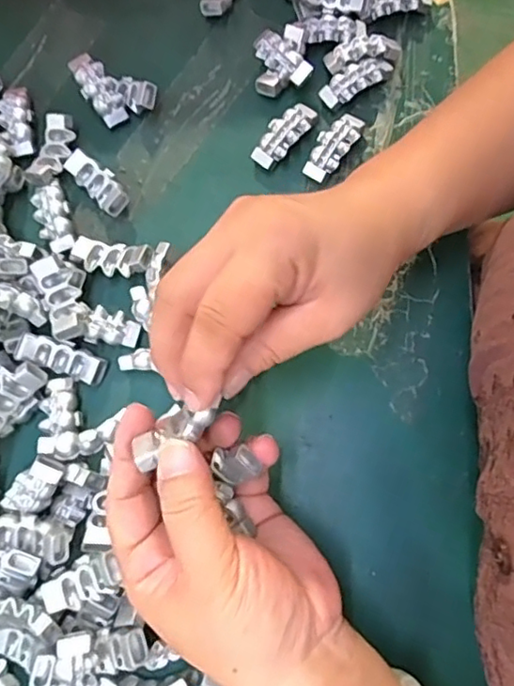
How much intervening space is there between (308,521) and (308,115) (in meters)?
0.238

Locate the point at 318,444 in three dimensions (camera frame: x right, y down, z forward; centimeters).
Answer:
(3.4, 5.5, 31.9)

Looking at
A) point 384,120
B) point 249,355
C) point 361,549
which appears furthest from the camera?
point 384,120

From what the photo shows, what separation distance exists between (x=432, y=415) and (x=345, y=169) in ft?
0.513

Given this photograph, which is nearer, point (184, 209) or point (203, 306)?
point (203, 306)

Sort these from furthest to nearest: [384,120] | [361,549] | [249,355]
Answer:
[384,120] > [361,549] > [249,355]

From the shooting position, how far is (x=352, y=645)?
0.806ft

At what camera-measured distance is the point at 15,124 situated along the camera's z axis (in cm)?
36.7

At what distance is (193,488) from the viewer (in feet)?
0.752

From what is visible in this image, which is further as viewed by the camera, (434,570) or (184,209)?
(184,209)

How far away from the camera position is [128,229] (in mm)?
359

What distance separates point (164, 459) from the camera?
236 millimetres

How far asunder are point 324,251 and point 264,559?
0.398 feet

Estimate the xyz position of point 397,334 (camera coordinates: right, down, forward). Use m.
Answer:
(0.081, -0.006, 0.325)

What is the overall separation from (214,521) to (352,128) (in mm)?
241

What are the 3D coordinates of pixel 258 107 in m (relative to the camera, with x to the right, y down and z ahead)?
(0.002, -0.151, 0.362)

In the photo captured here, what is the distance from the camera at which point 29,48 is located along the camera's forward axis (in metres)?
0.393

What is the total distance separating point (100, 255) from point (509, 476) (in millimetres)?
253

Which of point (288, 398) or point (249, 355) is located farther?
point (288, 398)

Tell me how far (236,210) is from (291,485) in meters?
0.159

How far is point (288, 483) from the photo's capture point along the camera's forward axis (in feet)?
1.043

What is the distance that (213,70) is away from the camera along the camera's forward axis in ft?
1.232

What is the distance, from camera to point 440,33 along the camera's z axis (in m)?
0.361
